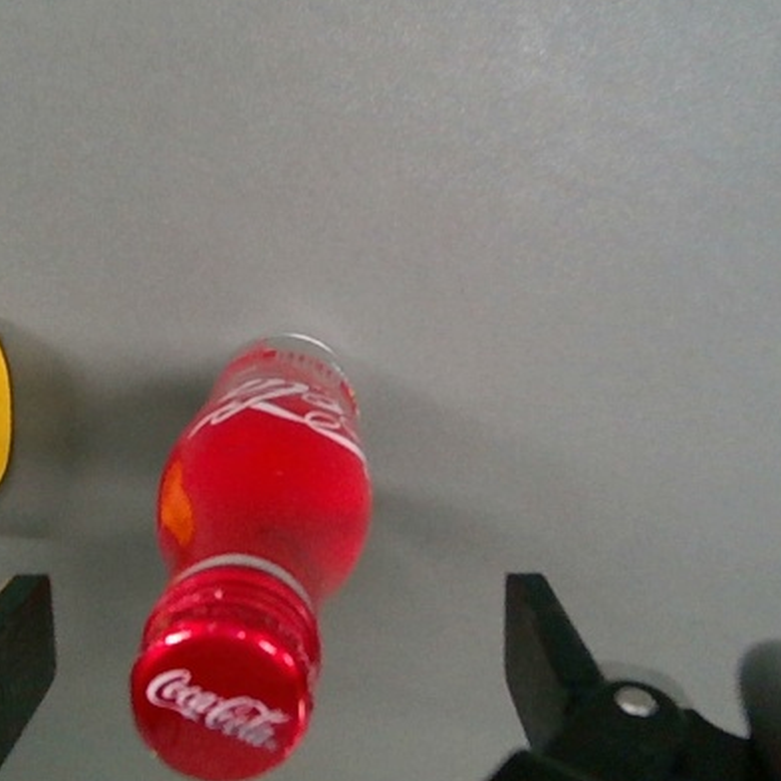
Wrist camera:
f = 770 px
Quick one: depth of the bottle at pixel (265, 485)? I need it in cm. 14.6 centimeters
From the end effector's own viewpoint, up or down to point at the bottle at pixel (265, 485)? up
